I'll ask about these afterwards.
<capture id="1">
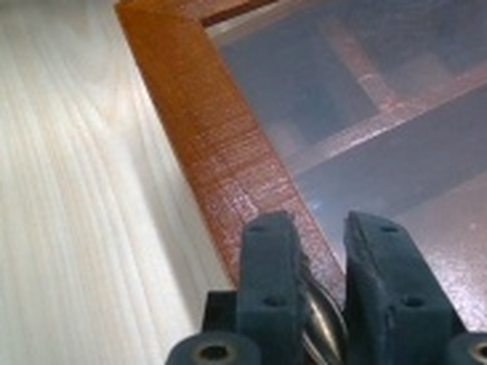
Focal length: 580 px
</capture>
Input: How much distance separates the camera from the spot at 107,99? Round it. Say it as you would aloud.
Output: twenty-nine centimetres
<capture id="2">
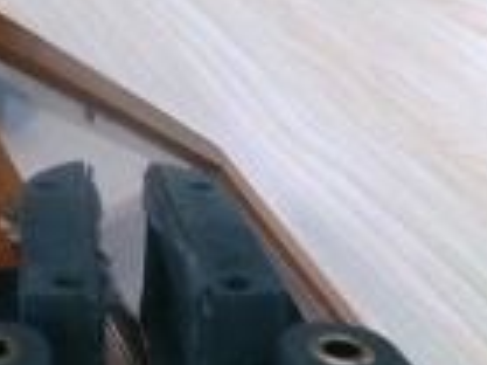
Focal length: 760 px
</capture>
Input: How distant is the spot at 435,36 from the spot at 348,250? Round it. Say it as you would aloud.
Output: fifteen centimetres
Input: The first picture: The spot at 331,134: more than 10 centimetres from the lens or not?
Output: yes
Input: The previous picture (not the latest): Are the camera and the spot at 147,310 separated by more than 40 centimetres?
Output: no
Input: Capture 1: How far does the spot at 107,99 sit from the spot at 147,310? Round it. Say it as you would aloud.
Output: twelve centimetres
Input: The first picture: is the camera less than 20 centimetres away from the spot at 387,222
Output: yes
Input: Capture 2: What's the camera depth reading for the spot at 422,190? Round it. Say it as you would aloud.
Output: thirty-nine centimetres
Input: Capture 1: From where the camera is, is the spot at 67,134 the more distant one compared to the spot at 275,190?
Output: yes
